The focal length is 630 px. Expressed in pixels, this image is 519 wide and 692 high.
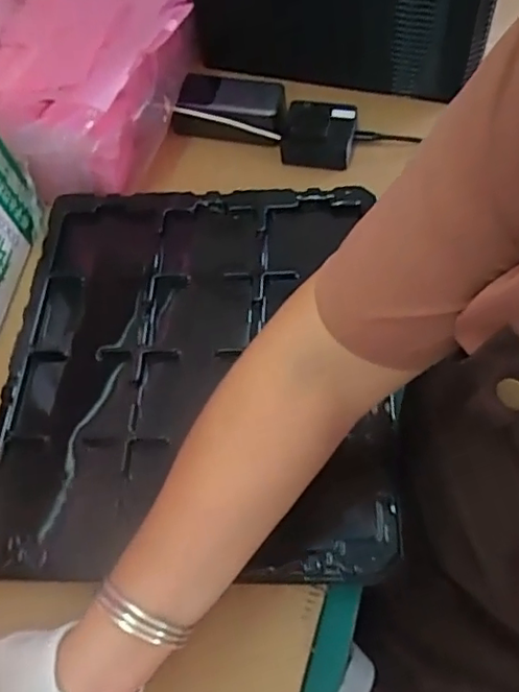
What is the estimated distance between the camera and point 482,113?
0.896 feet

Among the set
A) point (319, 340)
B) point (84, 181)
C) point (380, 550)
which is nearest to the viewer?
point (319, 340)

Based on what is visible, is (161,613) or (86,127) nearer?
(161,613)

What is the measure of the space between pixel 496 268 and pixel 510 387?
5.8 centimetres

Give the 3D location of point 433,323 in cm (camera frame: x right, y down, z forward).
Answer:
(9.4, -1.3, 33.4)

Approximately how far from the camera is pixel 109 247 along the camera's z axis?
0.660 meters

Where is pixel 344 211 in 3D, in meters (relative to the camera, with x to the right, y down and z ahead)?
(0.089, -0.140, 0.643)

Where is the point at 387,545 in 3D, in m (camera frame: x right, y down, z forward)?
(0.097, 0.149, 0.477)

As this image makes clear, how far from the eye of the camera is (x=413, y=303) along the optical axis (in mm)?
329

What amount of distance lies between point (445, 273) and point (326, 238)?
365mm

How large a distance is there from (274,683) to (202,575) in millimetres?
150

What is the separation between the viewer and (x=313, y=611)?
494mm

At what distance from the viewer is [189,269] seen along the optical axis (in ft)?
2.146

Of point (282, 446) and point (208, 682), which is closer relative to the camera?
point (282, 446)

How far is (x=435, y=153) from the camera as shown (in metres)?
0.302

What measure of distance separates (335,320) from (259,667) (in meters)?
0.284

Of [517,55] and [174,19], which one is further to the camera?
[174,19]

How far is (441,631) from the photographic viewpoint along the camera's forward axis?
1.656 feet

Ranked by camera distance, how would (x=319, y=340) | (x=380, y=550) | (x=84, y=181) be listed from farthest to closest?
(x=84, y=181), (x=380, y=550), (x=319, y=340)

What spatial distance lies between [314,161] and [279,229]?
10.0cm

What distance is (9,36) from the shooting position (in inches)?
29.95

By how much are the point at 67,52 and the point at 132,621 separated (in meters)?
0.655

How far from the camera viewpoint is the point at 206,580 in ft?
1.279
